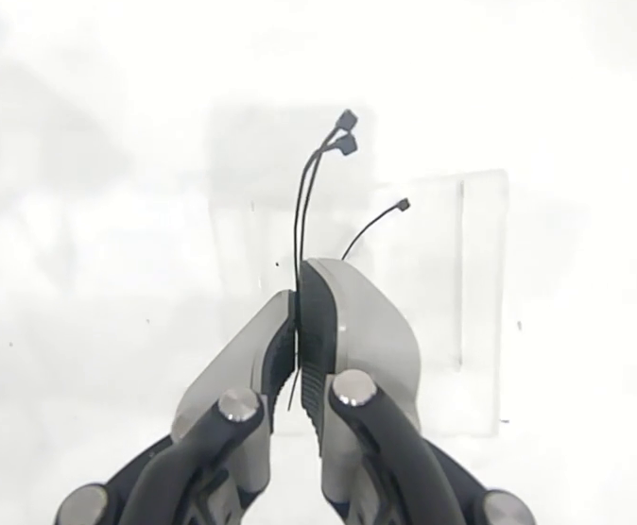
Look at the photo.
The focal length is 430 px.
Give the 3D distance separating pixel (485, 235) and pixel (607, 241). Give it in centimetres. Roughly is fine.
approximately 4 centimetres

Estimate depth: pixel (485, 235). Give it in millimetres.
approximately 172 millimetres

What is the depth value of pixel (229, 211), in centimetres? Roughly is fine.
approximately 18 centimetres

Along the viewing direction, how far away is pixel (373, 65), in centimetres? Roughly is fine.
approximately 16 centimetres

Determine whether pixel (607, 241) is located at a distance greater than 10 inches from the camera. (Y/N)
N

